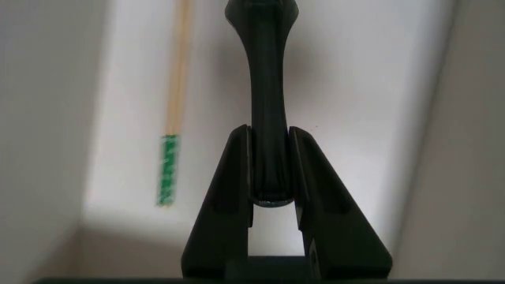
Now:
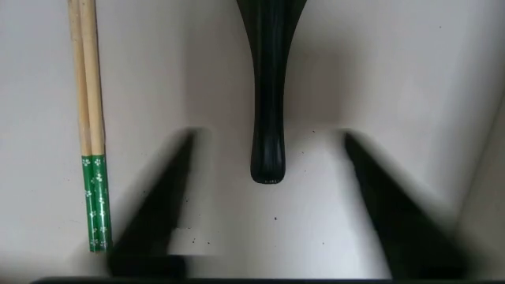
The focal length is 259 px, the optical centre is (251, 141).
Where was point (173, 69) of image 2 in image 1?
[232, 84]
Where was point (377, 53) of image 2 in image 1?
[358, 82]
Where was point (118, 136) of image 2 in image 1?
[190, 124]
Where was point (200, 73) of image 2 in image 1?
[248, 87]
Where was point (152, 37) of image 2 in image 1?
[221, 63]
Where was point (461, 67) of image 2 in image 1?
[409, 93]
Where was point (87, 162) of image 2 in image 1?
[167, 139]
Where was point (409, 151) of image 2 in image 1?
[379, 144]
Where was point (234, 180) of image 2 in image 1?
hidden
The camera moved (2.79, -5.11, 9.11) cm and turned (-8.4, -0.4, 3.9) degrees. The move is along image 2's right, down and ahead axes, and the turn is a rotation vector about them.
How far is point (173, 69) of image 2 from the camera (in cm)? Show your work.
Match in image 1: (232, 84)
Lens distortion: small
With the camera's turn undone = (232, 84) rotated by (8.4, 0.4, -3.9) degrees = (228, 44)
Disparity in x = 228 - 173 = 55 px
Pixels from centre = 228 - 251 = -23 px
Depth = (focal length · move right - pixels from centre · move ahead) / disparity = (259 · 2.79 - (-23) · 9.11) / 55 = (722.61 - (-209.53)) / 55 = 932.14 / 55 = 16.9 cm
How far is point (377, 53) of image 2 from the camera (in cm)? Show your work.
Match in image 1: (358, 82)
Lens distortion: small
With the camera's turn undone = (358, 82) rotated by (8.4, 0.4, -3.9) degrees = (360, 32)
Disparity in y = 32 - 53 = -21 px
Pixels from centre = 32 - 141 = -109 px
Depth = (focal length · move down - pixels from centre · move ahead) / disparity = (259 · (-5.11) - (-109) · 9.11) / (-21) = (-1323.49 - (-992.99)) / (-21) = -330.5 / (-21) = 15.7 cm
